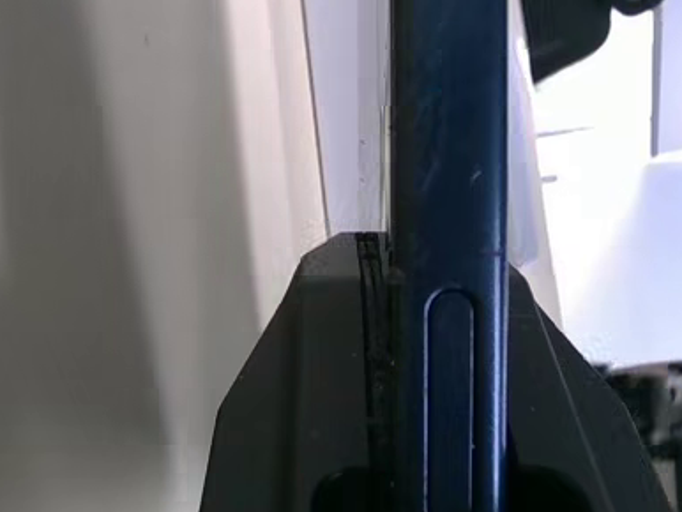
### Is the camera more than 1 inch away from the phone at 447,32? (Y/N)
Y

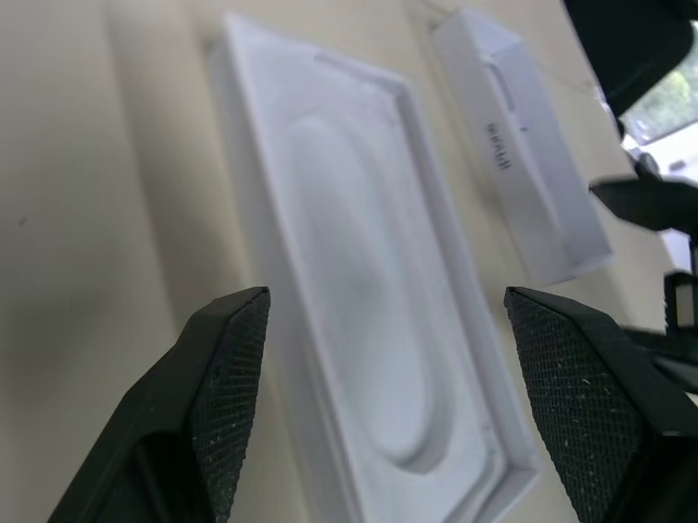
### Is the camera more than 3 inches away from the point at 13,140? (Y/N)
Y

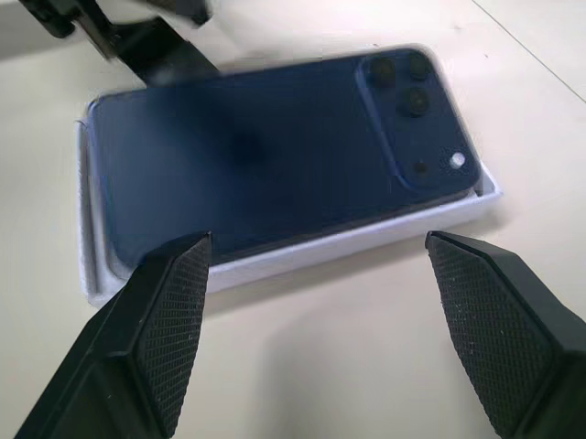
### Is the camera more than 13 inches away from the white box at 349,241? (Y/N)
N

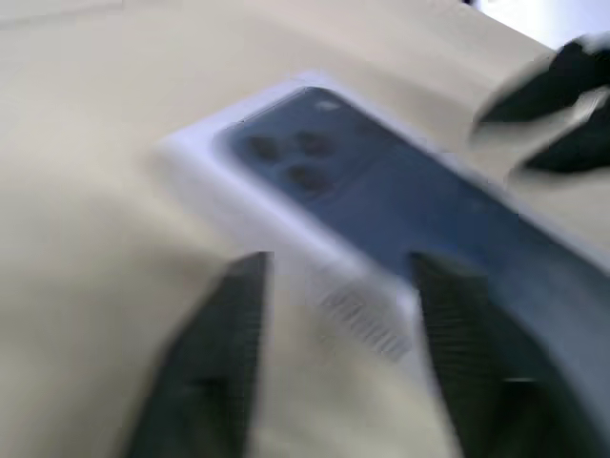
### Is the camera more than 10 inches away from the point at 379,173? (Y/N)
N

